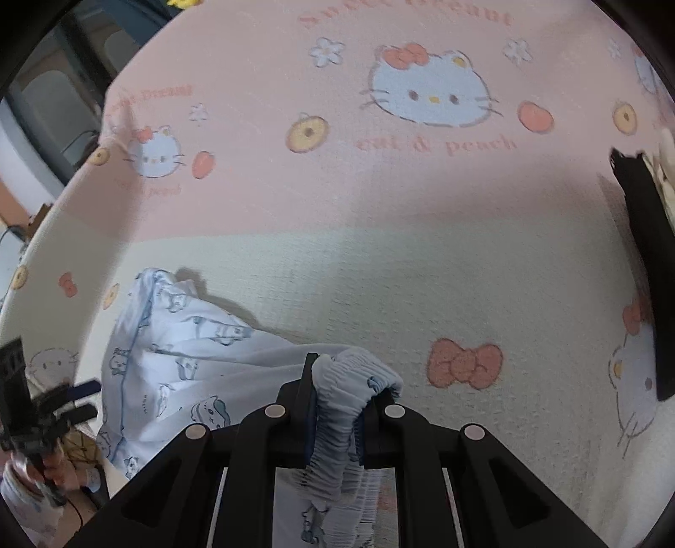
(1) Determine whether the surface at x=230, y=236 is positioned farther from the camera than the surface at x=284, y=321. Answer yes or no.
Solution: Yes.
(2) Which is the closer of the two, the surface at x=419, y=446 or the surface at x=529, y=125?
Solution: Looking at the surface at x=419, y=446 and the surface at x=529, y=125, what sits nearer the lens is the surface at x=419, y=446.
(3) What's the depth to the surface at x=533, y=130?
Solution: The surface at x=533, y=130 is at a depth of 20.7 cm.
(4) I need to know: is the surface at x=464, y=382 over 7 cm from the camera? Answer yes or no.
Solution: Yes.
